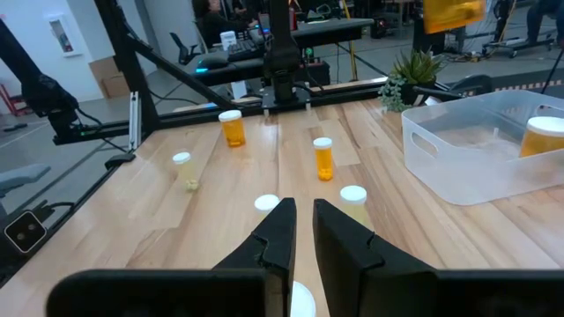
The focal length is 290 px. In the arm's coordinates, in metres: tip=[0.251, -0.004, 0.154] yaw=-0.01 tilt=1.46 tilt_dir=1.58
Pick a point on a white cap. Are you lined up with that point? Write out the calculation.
White cap: pixel (353, 193)
Going straight down, the gripper lands: below the image
Gap right in the image: about 0.048 m
Gap up in the image: about 0.157 m
Image right, in the arm's axes = (cos(yaw), sin(yaw)) = (cos(-0.01), sin(-0.01)) = (1.000, -0.010)
Image up, in the arm's axes = (-sin(yaw), cos(yaw)) = (0.010, 1.000)
Move = gap right * image right + gap up * image up = 0.048 * (1.000, -0.010) + 0.157 * (0.010, 1.000) = (0.050, 0.157) m
Target = tip + move = (0.251, -0.004) + (0.050, 0.157) = (0.301, 0.153) m
Length of the move = sqrt(0.050^2 + 0.157^2) = 0.165 m
Lined up (within 0.02 m)? 0.165 >= 0.02, so no
